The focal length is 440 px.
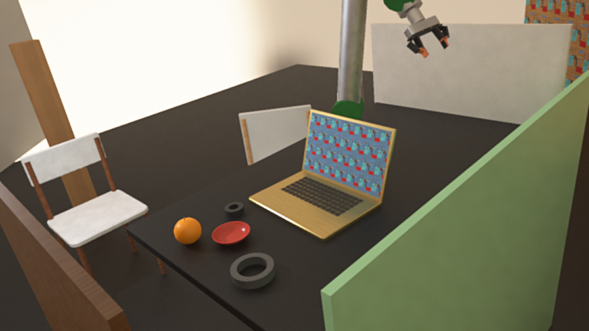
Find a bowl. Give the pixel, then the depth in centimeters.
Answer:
(231,232), 125.2 centimeters

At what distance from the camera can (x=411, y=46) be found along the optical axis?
4.406ft

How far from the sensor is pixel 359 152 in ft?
4.387

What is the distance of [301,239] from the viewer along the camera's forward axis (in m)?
1.186

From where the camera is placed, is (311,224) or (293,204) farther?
(293,204)

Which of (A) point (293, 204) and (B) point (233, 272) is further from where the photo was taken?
(A) point (293, 204)

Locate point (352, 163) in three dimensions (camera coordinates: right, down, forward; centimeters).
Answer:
(17.9, -0.7, 136.1)

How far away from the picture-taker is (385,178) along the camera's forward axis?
1268mm

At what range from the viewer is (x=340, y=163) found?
1399mm

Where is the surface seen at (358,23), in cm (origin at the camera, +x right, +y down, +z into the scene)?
(19.9, -43.9, 135.2)

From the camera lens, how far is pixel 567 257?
7.666ft

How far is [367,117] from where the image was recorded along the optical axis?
1.975 meters

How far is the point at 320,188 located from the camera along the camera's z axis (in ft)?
4.609

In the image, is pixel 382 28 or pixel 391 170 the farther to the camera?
pixel 382 28

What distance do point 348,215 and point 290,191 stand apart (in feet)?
0.796

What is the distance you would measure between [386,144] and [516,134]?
335 mm

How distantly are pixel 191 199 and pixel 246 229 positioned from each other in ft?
1.046

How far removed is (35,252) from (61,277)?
0.578 ft

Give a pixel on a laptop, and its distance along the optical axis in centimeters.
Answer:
[333,176], 142.4 centimeters
